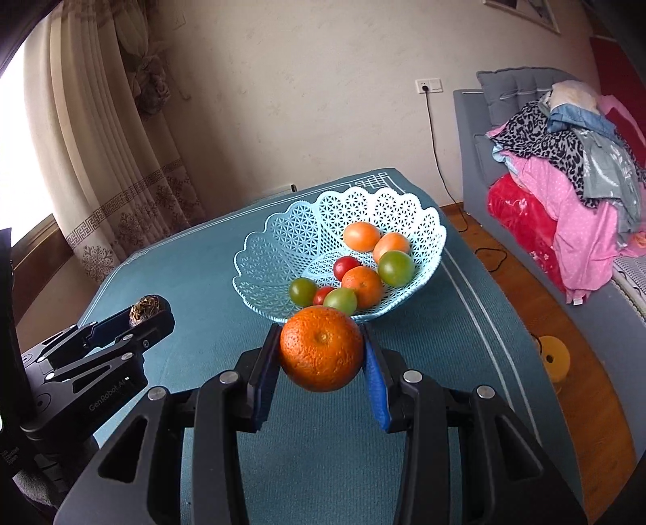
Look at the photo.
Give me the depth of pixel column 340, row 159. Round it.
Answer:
137 cm
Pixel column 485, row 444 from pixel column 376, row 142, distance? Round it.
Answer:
152 cm
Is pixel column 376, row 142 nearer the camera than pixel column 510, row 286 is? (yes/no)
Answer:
no
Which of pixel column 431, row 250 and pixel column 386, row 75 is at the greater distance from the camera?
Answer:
pixel column 386, row 75
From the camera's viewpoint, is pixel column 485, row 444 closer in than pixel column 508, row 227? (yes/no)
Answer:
yes
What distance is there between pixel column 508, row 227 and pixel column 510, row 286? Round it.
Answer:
33 cm
